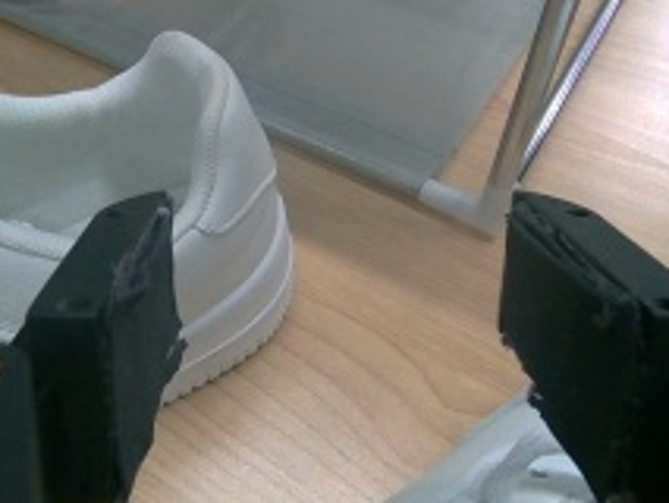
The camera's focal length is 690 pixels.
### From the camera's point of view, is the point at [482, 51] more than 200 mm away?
yep

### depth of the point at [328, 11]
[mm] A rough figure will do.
Roughly 380 mm from the viewpoint.

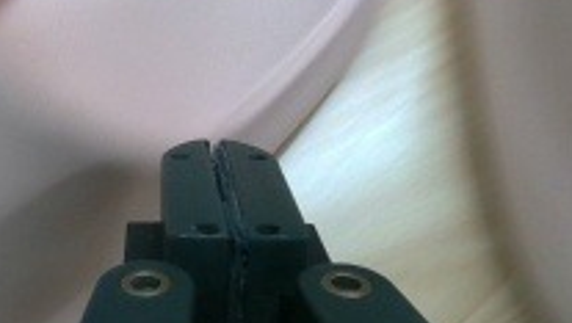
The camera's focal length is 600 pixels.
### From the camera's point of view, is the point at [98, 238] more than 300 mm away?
nope

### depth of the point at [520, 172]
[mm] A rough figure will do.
Roughly 208 mm from the viewpoint.

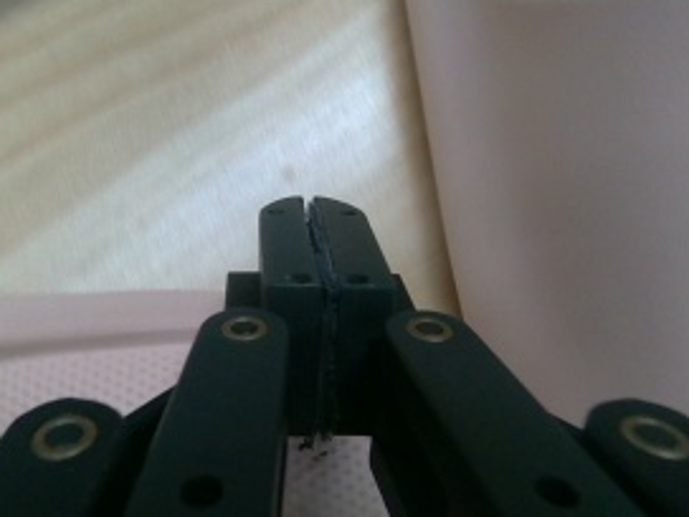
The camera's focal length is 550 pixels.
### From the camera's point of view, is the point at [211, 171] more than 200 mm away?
nope

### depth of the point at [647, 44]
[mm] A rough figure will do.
Roughly 92 mm from the viewpoint.

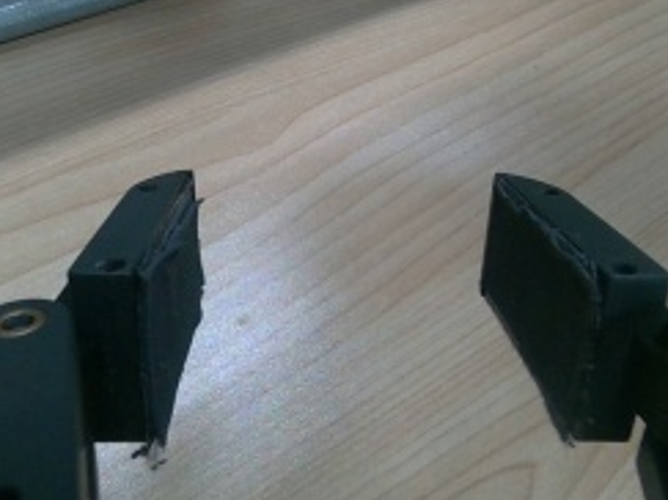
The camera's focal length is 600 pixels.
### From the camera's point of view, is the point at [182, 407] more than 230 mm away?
nope

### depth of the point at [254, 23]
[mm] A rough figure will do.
Roughly 219 mm from the viewpoint.

